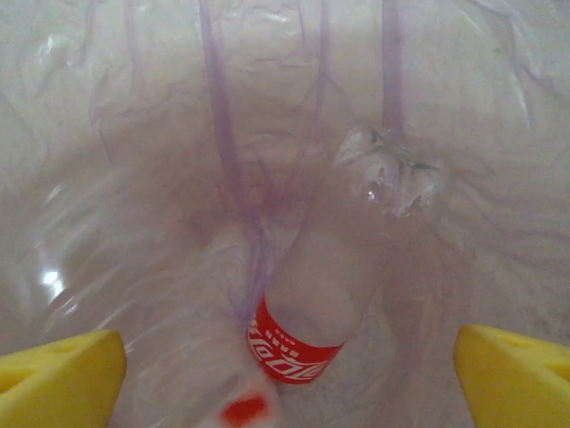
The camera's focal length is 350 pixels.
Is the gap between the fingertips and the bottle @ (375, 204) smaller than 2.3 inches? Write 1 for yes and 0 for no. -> 0
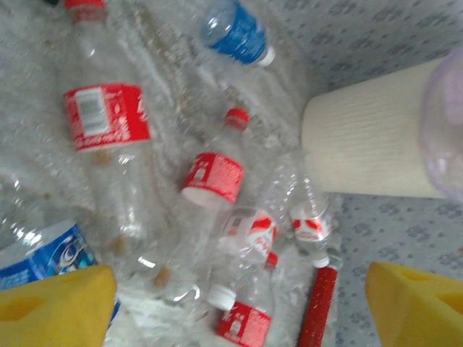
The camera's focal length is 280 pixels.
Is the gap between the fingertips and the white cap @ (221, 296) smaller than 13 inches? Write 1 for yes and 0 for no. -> 1
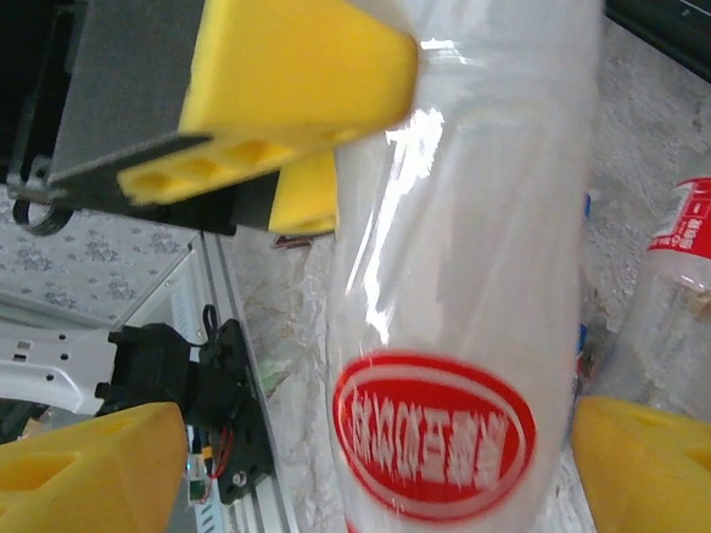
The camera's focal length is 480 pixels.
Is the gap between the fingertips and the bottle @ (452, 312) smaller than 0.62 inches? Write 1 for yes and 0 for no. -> 0
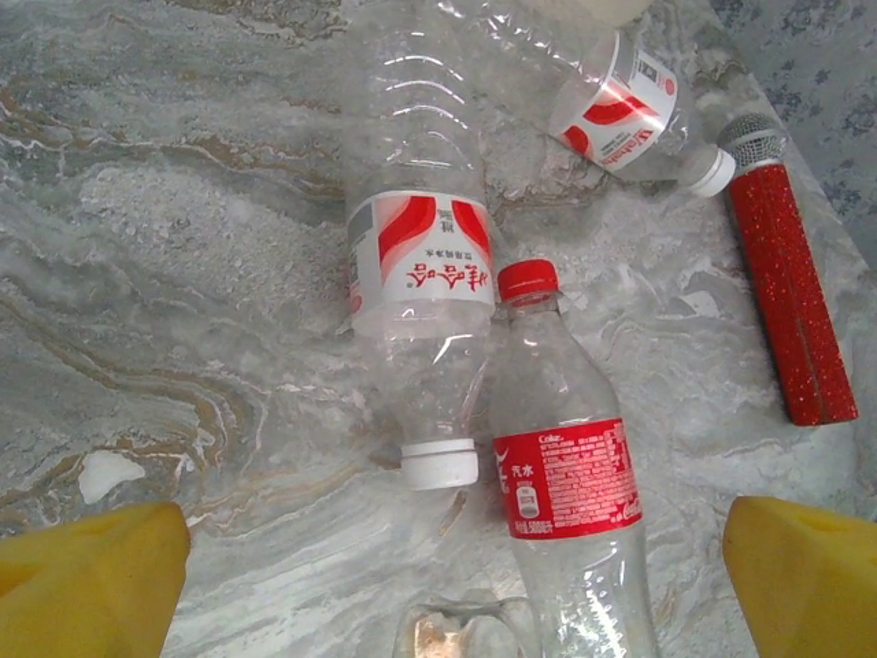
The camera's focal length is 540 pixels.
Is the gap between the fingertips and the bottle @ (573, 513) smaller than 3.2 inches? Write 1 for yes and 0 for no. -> 0
